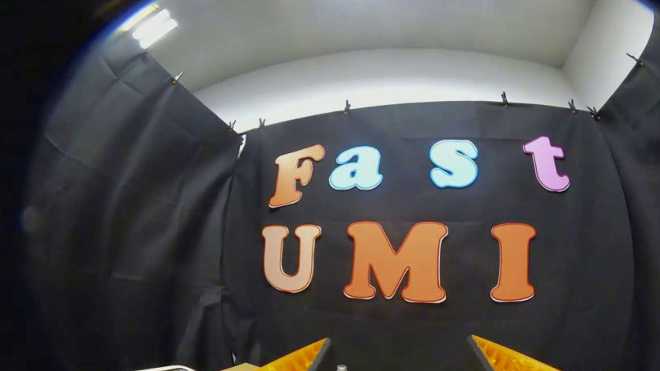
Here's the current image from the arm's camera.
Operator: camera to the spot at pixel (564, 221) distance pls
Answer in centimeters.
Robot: about 67.5 centimeters
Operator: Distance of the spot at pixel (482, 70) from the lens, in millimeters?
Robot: about 1809 millimeters
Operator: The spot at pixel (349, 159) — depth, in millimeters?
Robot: about 1183 millimeters
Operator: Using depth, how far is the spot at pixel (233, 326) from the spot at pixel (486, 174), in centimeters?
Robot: about 140.4 centimeters
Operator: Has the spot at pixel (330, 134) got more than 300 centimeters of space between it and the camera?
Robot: no
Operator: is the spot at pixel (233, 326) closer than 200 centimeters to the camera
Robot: yes
